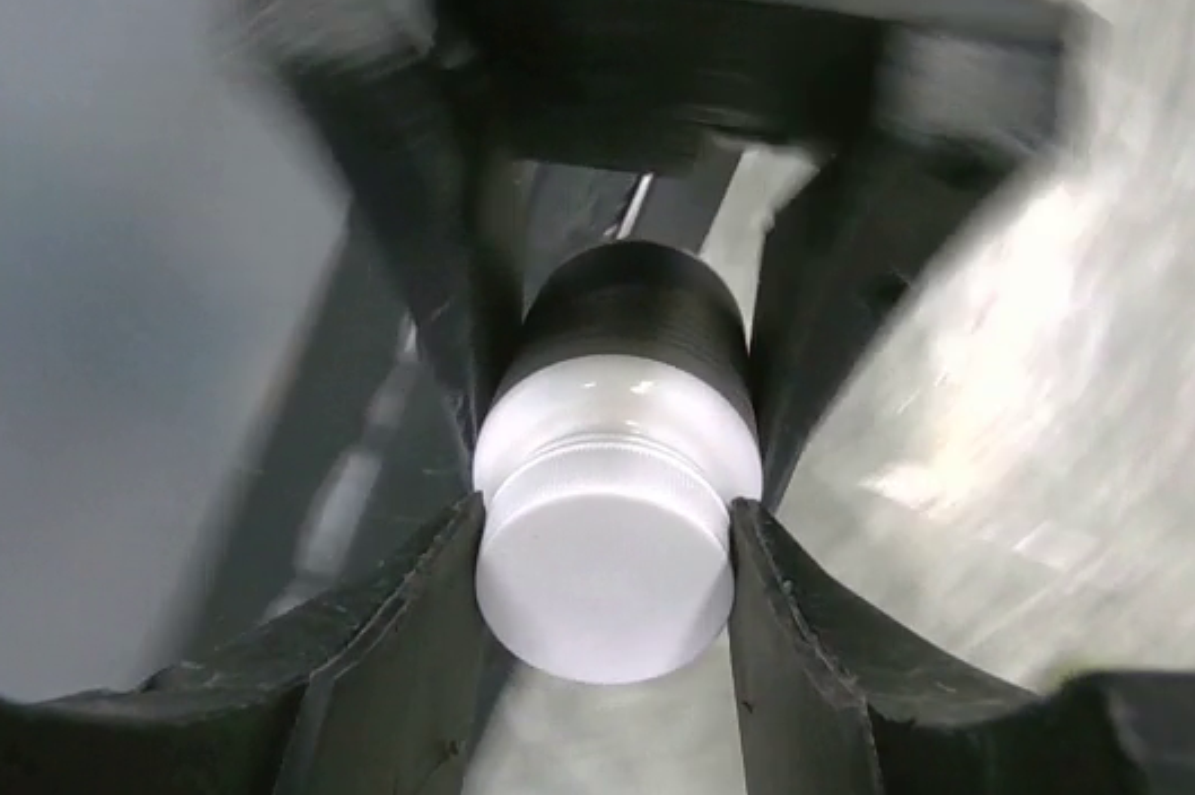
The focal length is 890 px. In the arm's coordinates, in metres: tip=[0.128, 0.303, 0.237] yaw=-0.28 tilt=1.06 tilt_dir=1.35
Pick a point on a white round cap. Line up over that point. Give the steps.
White round cap: at (613, 459)
Where the gripper would land: (606, 520)
Offset right in the image: about 0.005 m
Offset up in the image: about 0.008 m
Image right, in the arm's axes = (cos(yaw), sin(yaw)) = (cos(-0.28), sin(-0.28)) = (0.961, -0.276)
Image up, in the arm's axes = (-sin(yaw), cos(yaw)) = (0.276, 0.961)
Move = offset right * image right + offset up * image up = 0.005 * (0.961, -0.276) + 0.008 * (0.276, 0.961) = (0.007, 0.006) m
New position = tip + move = (0.128, 0.303) + (0.007, 0.006) = (0.135, 0.309) m
Distance to move = sqrt(0.007^2 + 0.006^2) = 0.009 m
Lined up already (within 0.02 m)? 0.009 < 0.02, so yes
